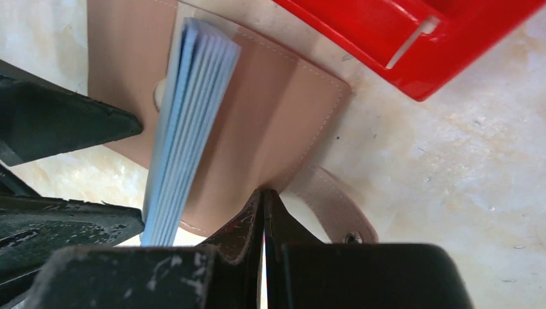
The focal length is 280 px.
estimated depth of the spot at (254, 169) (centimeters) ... 15.3
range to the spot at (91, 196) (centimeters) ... 22.2
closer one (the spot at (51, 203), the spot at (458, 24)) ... spot at (458, 24)
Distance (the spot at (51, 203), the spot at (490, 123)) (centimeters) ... 16.8
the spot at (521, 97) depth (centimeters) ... 10.3
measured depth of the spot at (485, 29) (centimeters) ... 5.9
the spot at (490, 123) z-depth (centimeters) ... 10.8
